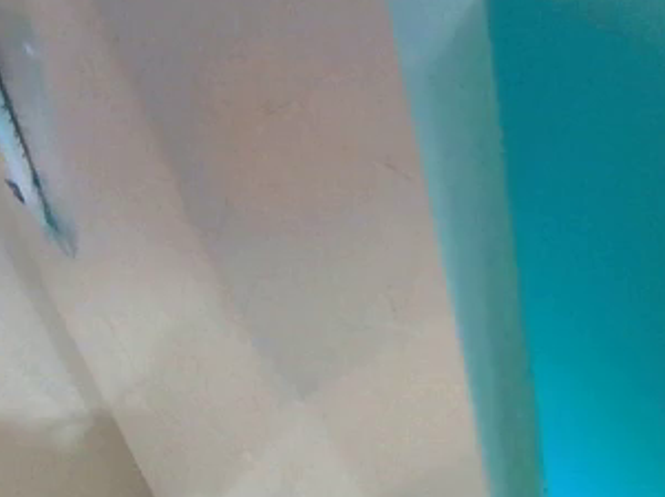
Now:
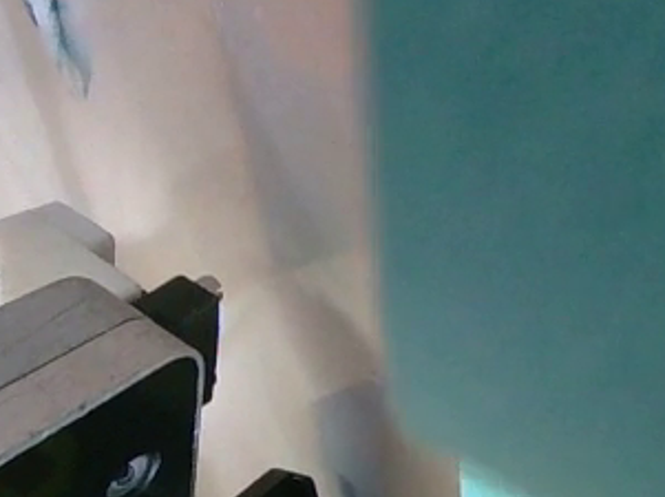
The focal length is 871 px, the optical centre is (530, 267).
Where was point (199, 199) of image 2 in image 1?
[188, 271]
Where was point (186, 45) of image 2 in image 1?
[155, 128]
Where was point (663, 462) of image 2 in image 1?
[503, 172]
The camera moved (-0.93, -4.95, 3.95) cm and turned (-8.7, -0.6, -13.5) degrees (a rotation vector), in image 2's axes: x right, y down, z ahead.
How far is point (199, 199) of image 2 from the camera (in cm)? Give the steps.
Match in image 1: (188, 271)
Lens distortion: small
Without the rotation = (188, 271) rotated by (8.7, 0.6, 13.5) degrees = (217, 59)
Shift in y = 59 - 199 = -140 px
Pixels from centre = 59 - 267 = -208 px
Depth = (focal length * move down - pixels from centre * move ahead) / shift = (871 * (-4.95) - (-208) * 3.95) / (-140) = (-4311.45 - (-821.6)) / (-140) = -3489.85 / (-140) = 24.9 cm
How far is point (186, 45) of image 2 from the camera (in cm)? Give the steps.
Match in image 1: (155, 128)
Lens distortion: small
Without the rotation = (155, 128) rotated by (8.7, 0.6, 13.5) degrees = (210, -98)
Shift in y = -98 - 45 = -143 px
Pixels from centre = -98 - 267 = -365 px
Depth = (focal length * move down - pixels from centre * move ahead) / shift = (871 * (-4.95) - (-365) * 3.95) / (-143) = (-4311.45 - (-1441.75)) / (-143) = -2869.7 / (-143) = 20.1 cm
